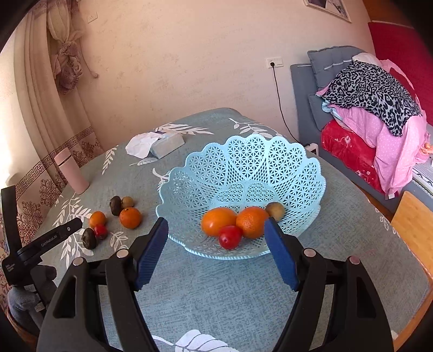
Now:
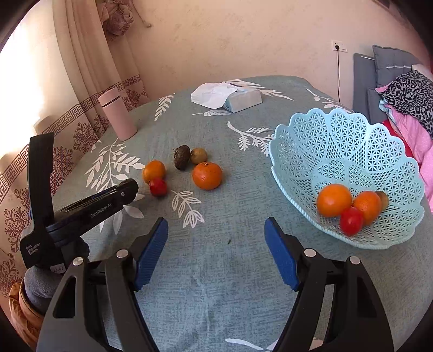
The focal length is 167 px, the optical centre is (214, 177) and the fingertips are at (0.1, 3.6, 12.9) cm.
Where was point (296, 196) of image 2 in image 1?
[185, 224]
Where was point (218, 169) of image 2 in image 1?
[137, 212]
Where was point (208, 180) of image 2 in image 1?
[128, 221]
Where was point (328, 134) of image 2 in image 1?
[227, 162]
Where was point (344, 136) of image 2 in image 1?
[243, 159]
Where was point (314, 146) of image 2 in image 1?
[213, 177]
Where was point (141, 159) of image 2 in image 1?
[91, 210]
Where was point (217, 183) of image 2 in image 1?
[137, 222]
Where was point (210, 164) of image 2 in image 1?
[130, 209]
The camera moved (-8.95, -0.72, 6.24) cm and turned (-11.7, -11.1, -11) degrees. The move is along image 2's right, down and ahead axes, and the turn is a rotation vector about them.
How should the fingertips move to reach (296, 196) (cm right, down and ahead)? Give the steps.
In image 1: (185, 224)
Lens distortion: too large to triangulate
Depth ≈ 15.7 cm
Right of the camera ≈ 8.5 cm
Down from the camera ≈ 2.0 cm
From the fingertips = (right, down, depth) - fingertips = (8.5, 2.0, 15.7) - (0.1, 3.6, 12.9) = (8.4, -1.6, 2.8) cm
Is that point where the fingertips would close? no
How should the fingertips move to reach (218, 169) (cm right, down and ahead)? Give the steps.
In image 1: (137, 212)
Lens distortion: too large to triangulate
Depth ≈ 21.7 cm
Right of the camera = (x - centre x) × depth / focal length = (218 - 214) × 21.7 / 167 = 0.5 cm
Down from the camera = (y - centre y) × depth / focal length = (169 - 177) × 21.7 / 167 = -1.0 cm
From the fingertips = (right, down, depth) - fingertips = (0.5, -1.0, 21.7) - (0.1, 3.6, 12.9) = (0.4, -4.6, 8.8) cm
Is that point where the fingertips would close? no
